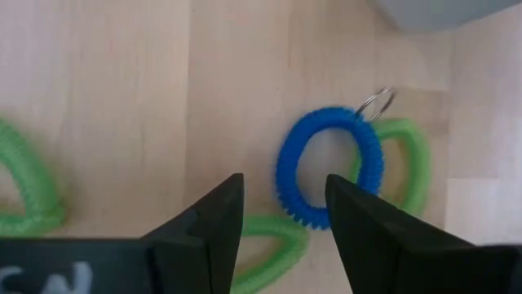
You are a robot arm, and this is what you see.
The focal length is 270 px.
Question: the move, not forward, that aims the claw at the blue coil @ (x=329, y=118) in meters? Number only. Positive means right and up.
Answer: [+0.022, +0.024]

Question: how far do the fingers have to go forward to get to the blue coil @ (x=329, y=118)
(in meters) Number only.
Answer: 0.028

